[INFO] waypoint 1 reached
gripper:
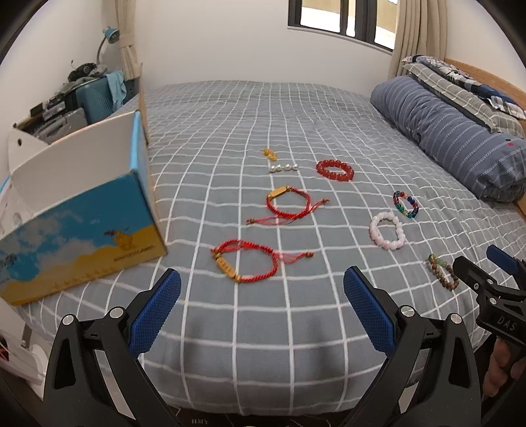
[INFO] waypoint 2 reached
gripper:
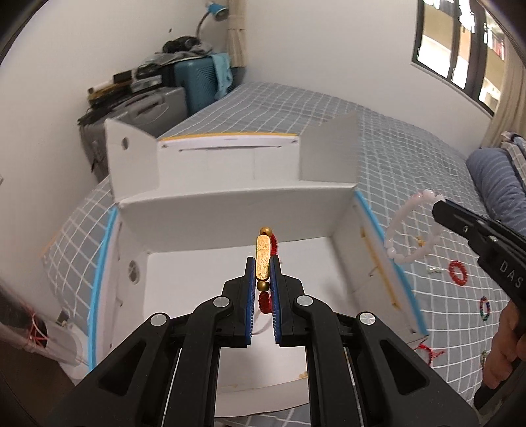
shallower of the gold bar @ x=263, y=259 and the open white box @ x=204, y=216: gold bar
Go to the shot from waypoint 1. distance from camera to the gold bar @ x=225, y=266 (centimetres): 20.6
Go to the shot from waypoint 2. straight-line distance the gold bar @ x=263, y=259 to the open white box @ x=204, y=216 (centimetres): 16.3
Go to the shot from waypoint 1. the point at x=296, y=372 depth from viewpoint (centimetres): 13.1
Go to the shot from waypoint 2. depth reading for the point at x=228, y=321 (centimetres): 7.1
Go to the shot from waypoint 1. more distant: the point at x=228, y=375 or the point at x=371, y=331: point at x=228, y=375
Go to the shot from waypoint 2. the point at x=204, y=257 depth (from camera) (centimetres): 30.9
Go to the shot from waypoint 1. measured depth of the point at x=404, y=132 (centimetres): 72.4
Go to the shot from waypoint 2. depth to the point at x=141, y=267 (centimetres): 26.7
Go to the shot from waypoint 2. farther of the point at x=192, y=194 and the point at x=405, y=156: point at x=405, y=156
